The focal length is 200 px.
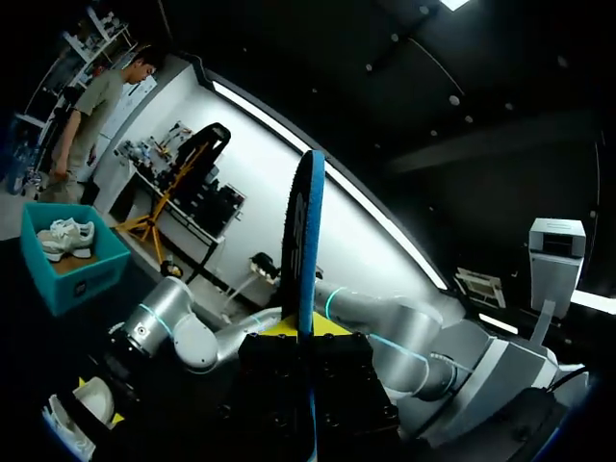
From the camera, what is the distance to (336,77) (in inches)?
80.72

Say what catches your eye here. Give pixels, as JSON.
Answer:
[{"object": "insole", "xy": [303, 232]}, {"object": "shoe", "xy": [97, 399]}]

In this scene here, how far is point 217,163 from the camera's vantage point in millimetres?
2734

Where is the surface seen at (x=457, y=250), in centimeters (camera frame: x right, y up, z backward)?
(311.4, -30.1, -335.5)

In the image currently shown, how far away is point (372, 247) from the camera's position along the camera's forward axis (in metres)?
3.483

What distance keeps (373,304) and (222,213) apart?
248.6 centimetres

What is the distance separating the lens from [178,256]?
277.2 centimetres

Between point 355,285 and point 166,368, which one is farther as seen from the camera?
point 355,285

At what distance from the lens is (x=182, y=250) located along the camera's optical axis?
2.771 metres

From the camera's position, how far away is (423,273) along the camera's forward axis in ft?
12.613

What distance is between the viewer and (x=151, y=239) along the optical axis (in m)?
2.362

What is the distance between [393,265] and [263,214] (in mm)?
2544

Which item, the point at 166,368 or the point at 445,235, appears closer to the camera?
the point at 166,368

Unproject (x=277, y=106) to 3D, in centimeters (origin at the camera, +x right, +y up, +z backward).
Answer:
(-43.3, 194.0, -257.9)

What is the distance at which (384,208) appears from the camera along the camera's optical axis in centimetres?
312.8

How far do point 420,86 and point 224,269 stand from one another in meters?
3.458

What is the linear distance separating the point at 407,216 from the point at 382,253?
82.5cm

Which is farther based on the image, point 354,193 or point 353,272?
point 353,272
